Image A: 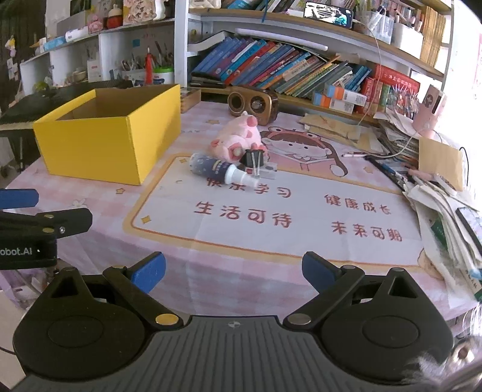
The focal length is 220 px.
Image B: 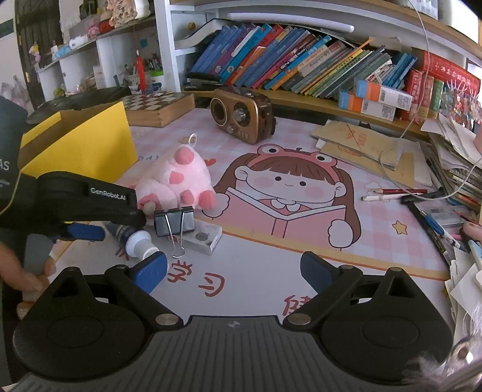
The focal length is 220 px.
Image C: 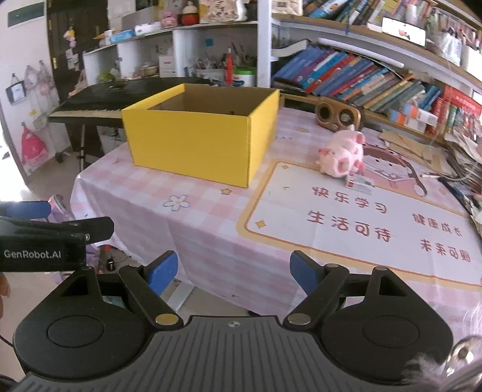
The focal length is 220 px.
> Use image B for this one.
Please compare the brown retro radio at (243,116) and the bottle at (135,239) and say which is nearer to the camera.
the bottle
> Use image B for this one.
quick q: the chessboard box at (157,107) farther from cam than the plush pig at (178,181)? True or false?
true
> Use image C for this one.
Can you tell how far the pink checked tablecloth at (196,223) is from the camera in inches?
roughly 11.5 inches
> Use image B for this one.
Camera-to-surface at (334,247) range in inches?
roughly 8.8 inches
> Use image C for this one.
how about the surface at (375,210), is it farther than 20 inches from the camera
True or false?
false
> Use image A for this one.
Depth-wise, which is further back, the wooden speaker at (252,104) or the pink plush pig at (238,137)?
the wooden speaker
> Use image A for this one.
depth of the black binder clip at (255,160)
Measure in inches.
roughly 14.0 inches
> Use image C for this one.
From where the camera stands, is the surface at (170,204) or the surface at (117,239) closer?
the surface at (170,204)
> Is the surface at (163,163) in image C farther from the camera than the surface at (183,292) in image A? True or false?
true
